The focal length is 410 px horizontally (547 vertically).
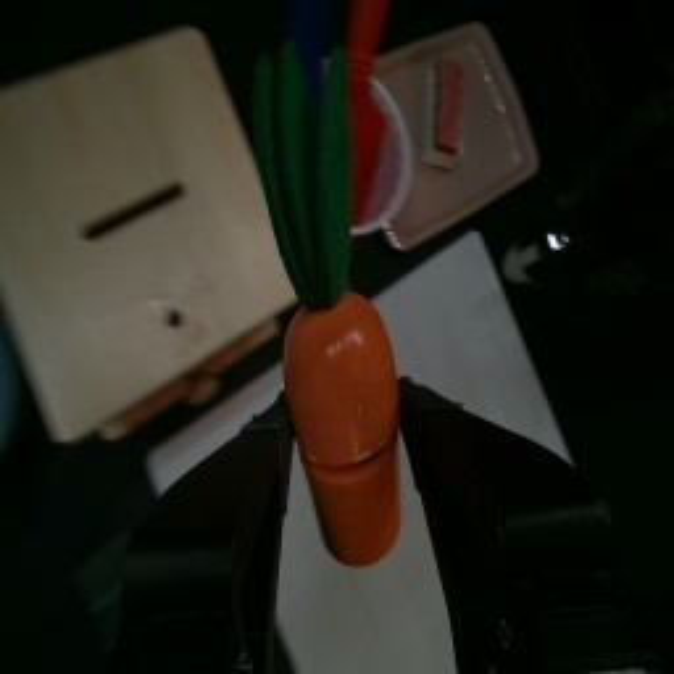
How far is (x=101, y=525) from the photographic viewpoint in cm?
30.6

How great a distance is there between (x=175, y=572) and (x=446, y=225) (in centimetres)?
38.3

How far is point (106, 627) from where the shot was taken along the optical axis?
29.6cm

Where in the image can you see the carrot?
[343, 435]

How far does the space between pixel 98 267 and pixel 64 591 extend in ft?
0.60

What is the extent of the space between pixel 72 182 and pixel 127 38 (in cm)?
18.0

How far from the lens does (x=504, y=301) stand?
412 mm

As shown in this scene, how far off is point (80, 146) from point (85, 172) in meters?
0.01

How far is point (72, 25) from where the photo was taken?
0.36 metres

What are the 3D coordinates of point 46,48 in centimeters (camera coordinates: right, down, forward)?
(-25.0, -18.7, 34.9)

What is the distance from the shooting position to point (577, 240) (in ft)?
1.46

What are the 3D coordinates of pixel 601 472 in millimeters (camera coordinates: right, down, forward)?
(262, 99, 407)

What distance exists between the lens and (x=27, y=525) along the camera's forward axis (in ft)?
0.97

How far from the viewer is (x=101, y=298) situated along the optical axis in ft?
0.80

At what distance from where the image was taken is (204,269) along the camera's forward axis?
257 millimetres

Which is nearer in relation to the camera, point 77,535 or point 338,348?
point 338,348

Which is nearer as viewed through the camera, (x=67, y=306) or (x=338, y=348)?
(x=338, y=348)

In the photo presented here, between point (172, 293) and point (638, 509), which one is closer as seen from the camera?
point (172, 293)
